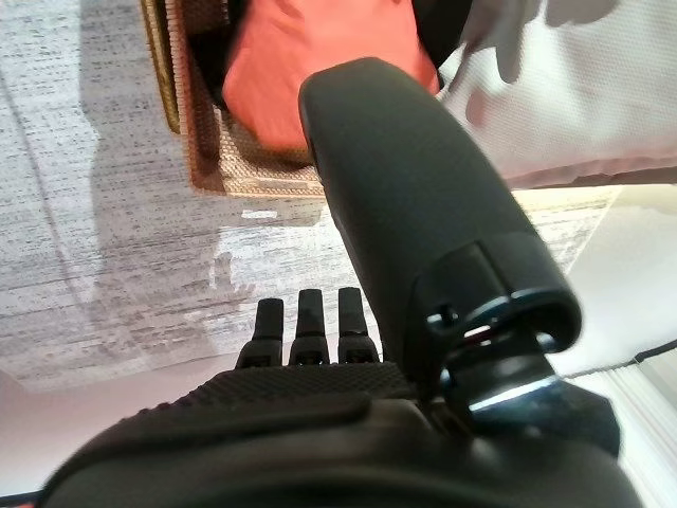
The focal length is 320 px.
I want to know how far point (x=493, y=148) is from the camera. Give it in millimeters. 463 mm
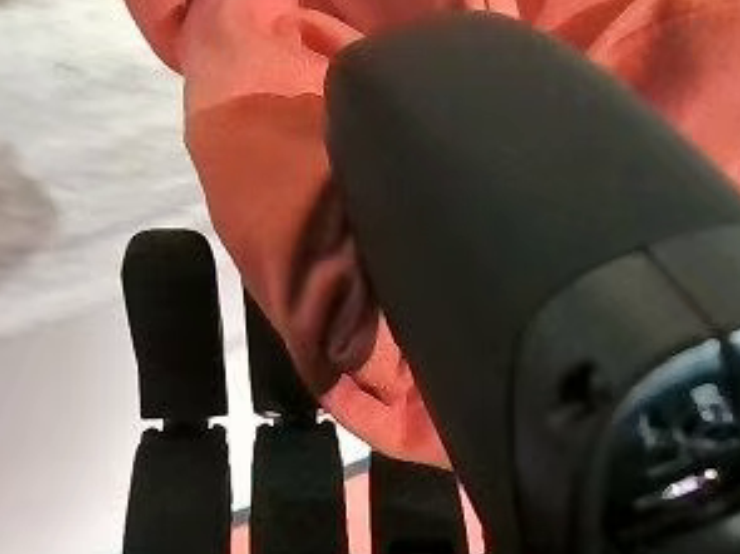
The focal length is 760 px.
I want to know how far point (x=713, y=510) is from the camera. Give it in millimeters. 53 mm
